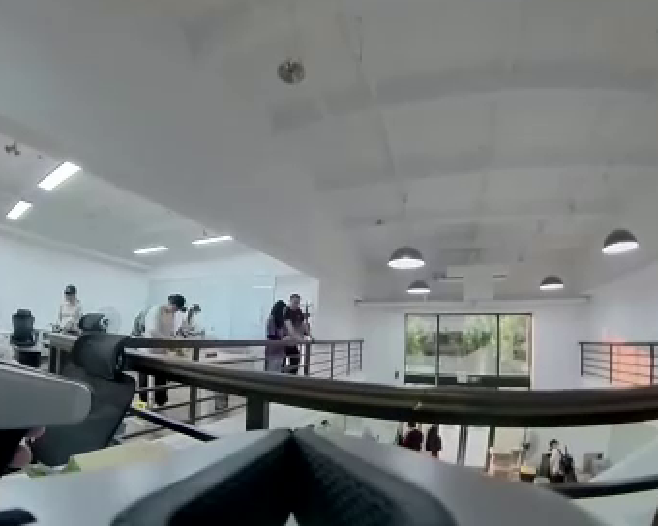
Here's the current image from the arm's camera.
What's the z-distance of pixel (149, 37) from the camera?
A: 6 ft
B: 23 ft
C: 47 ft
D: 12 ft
A
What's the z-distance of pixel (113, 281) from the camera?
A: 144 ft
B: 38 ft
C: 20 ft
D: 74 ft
C
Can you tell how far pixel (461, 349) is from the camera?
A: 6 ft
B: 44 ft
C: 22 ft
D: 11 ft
C
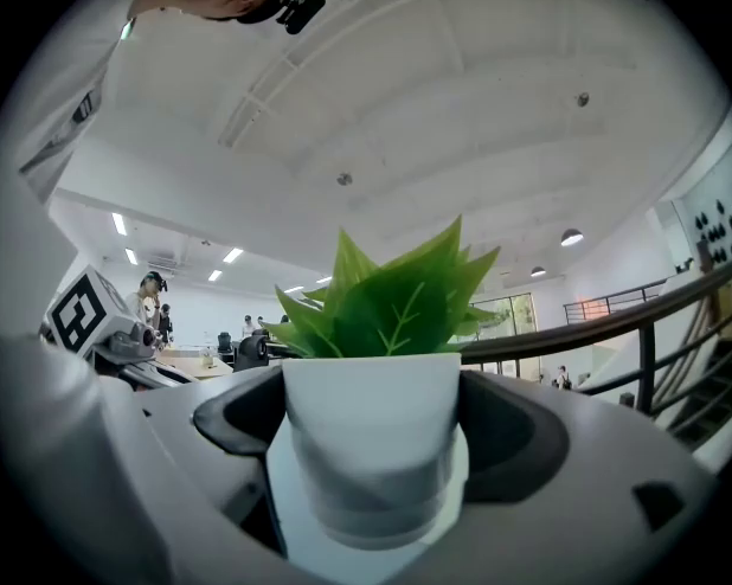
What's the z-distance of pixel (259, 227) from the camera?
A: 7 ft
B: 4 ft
A
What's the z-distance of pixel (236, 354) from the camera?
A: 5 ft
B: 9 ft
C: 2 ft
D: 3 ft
A
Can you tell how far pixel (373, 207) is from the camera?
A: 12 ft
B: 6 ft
A
